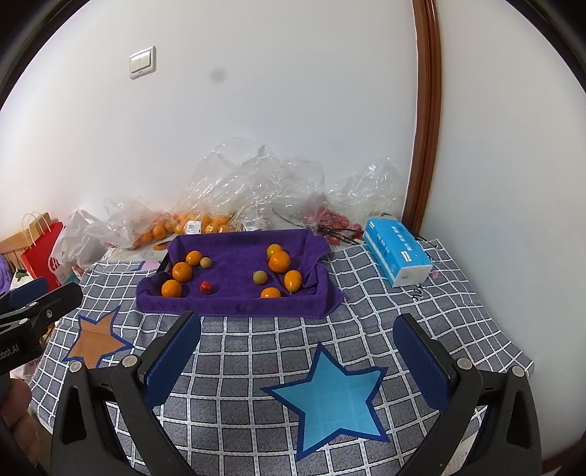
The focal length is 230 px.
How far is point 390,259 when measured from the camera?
15.69 inches

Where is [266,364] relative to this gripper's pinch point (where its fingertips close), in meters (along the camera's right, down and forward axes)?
(-0.045, 0.125, 0.156)

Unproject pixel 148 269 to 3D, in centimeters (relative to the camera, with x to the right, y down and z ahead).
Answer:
(-34.7, 4.8, 44.3)

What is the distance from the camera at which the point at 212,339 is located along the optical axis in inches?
12.46

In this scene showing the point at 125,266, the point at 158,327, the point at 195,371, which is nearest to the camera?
the point at 195,371

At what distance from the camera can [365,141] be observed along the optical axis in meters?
0.558

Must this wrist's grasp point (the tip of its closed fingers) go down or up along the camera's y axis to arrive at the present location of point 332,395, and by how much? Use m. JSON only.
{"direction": "down", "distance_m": 0.150}

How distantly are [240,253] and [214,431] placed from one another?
1.199 feet

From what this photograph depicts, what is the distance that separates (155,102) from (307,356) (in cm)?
68.9

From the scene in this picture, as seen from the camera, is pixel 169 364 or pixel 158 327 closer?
pixel 169 364

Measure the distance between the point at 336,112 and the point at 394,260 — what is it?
406 millimetres

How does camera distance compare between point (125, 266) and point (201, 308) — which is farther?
point (125, 266)

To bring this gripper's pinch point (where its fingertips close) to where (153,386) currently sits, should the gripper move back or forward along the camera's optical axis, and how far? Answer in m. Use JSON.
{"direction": "back", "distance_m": 0.072}

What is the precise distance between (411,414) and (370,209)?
0.503 meters

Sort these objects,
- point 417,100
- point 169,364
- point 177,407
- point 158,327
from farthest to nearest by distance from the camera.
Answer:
point 417,100, point 158,327, point 177,407, point 169,364

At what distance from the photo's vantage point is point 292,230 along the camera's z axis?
0.508 metres

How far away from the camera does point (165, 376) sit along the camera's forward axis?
66 millimetres

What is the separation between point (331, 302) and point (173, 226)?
1.532ft

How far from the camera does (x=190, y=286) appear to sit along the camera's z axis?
0.400 metres

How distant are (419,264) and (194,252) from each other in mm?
451

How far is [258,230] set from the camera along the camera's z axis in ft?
1.755

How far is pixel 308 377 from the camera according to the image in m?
0.266

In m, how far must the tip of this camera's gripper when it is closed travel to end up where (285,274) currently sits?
0.305

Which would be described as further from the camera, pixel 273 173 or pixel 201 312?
pixel 273 173

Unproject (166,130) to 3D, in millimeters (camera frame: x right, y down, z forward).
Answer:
(-359, -325, 478)

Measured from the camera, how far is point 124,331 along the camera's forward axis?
0.297 m

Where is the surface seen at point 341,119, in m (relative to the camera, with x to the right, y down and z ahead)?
(0.118, -0.344, 0.519)
